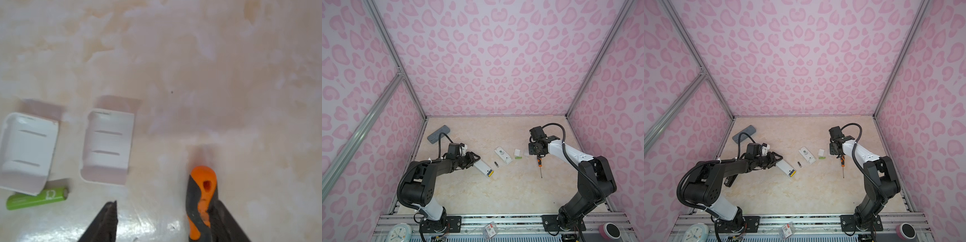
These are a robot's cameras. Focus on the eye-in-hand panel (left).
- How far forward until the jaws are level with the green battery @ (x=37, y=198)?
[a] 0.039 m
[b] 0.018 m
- [a] 0.039 m
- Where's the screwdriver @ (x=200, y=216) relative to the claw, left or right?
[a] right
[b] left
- [a] right
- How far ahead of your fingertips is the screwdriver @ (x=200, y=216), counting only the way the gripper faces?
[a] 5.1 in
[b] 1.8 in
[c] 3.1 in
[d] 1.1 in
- [d] 1.1 in
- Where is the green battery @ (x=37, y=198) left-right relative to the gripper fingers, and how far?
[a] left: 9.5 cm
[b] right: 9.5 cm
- [a] left: 9.5 cm
